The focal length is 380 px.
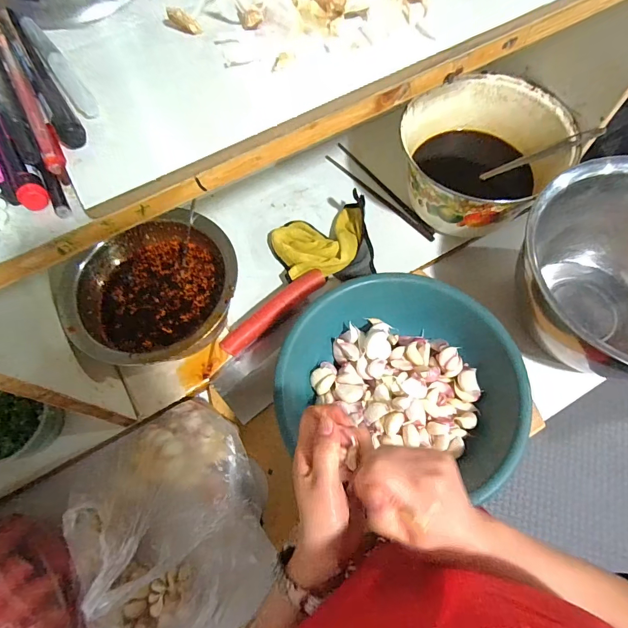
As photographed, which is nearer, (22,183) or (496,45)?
(22,183)

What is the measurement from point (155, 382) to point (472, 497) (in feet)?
1.401

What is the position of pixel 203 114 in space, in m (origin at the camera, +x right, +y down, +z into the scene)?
(-0.072, -0.131, 0.258)

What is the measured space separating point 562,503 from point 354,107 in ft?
4.959

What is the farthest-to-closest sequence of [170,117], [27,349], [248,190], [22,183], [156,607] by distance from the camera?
[248,190] → [156,607] → [27,349] → [170,117] → [22,183]

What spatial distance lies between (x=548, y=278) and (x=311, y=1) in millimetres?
503

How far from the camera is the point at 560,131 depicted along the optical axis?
55.2 centimetres

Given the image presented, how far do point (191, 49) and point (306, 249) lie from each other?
0.322m

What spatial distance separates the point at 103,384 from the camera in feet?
1.531

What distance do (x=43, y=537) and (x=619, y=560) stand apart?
62.54 inches

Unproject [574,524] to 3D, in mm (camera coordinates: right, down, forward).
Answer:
(878, 713, 1220)

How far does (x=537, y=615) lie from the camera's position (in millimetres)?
205

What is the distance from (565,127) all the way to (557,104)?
0.036 m

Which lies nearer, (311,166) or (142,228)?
(142,228)

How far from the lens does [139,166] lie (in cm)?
23.8

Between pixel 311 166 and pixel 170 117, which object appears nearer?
pixel 170 117

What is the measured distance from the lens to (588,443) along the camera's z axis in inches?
52.84

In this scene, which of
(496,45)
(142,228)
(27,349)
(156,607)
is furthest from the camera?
(142,228)

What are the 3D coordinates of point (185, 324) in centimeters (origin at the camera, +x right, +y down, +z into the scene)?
(-16.8, 1.5, 49.7)

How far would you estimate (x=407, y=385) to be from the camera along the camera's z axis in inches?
17.87

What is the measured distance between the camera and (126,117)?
258 millimetres

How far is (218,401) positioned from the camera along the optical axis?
0.520 m

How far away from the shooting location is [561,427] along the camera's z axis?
1359 mm
